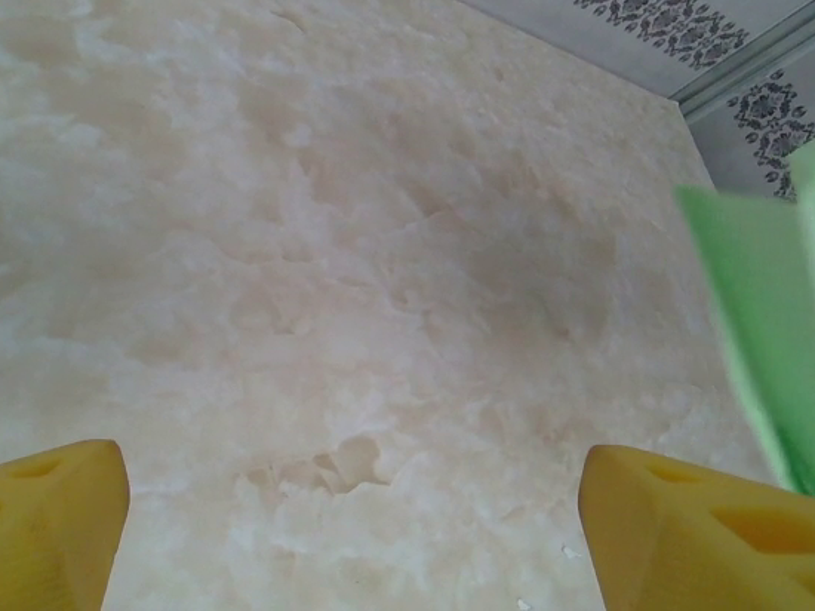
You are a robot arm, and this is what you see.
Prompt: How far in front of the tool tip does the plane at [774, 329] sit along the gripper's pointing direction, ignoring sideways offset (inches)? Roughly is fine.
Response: Roughly 5 in ahead of the tips.

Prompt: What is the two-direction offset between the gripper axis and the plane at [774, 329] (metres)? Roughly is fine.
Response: You'd move 0.16 m right and 0.05 m down.

